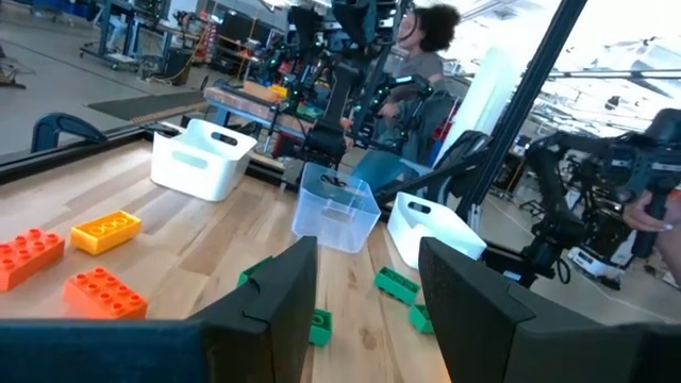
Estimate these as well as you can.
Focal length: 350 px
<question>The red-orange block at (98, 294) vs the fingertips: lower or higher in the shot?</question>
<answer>lower</answer>
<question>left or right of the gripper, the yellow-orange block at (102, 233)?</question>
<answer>left</answer>
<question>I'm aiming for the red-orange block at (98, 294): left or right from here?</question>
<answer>left</answer>
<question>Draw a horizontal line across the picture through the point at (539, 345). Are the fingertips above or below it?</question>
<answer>above</answer>
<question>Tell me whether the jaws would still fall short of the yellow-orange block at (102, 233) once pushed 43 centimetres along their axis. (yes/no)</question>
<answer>no</answer>
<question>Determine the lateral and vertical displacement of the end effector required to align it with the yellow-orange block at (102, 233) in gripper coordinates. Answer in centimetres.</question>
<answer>left 27.0 centimetres, down 11.0 centimetres</answer>
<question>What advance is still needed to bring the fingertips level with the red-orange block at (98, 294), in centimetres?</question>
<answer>15.0 centimetres</answer>
